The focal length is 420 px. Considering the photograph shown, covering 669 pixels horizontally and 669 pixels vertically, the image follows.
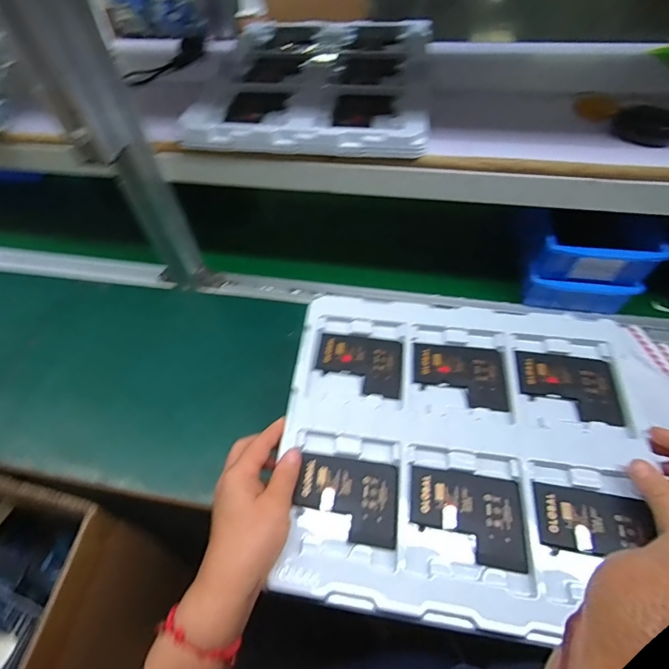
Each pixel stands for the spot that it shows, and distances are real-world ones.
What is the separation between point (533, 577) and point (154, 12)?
136.7 centimetres

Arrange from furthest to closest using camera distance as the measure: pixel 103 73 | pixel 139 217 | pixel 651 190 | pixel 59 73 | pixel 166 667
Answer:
pixel 139 217 → pixel 651 190 → pixel 103 73 → pixel 59 73 → pixel 166 667

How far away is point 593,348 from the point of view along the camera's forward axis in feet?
1.46

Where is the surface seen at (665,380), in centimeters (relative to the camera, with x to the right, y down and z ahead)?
(41.5, 5.7, 55.0)

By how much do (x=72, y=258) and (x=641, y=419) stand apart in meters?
0.88

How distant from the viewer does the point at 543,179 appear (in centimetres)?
46.3

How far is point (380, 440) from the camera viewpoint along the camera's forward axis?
39.0 cm

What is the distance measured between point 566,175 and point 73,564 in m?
0.68

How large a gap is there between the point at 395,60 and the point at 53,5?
1.285 ft

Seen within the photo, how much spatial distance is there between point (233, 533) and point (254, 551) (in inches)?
0.79

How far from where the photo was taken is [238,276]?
670mm

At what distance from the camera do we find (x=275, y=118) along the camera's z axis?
474 mm

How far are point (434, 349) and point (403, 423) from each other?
0.308 ft

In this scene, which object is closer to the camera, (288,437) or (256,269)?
(288,437)

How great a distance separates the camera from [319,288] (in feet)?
2.14

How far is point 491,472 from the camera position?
14.89 inches

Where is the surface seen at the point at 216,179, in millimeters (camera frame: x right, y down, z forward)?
(-153, -199, 515)

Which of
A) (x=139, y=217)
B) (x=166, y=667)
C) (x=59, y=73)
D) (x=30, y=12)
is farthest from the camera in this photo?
(x=139, y=217)

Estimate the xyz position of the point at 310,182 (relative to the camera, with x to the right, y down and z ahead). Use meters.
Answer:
(-0.031, -0.189, 0.504)

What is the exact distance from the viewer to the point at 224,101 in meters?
0.49

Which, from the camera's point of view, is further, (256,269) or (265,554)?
(256,269)

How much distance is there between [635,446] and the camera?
1.266 ft

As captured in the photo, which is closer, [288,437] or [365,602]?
[365,602]
